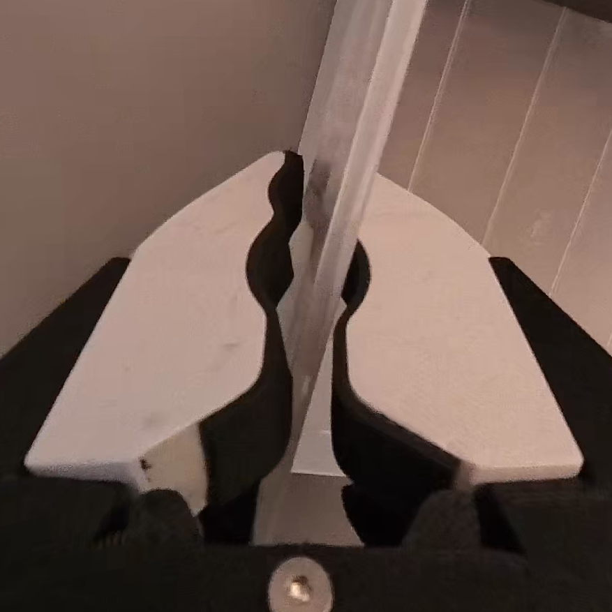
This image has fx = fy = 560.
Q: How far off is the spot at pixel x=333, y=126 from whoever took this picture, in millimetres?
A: The camera is 115 mm from the spot at pixel x=333, y=126.
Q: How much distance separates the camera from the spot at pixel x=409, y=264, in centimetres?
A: Estimated at 9.3 cm.
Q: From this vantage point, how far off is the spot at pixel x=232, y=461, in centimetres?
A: 7.5 cm or so.
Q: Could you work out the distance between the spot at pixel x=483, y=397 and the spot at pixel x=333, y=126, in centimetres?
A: Roughly 6.6 cm.
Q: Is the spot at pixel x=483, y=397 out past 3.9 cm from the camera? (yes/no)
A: Yes.
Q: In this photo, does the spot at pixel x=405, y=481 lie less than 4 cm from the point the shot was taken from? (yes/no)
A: No.
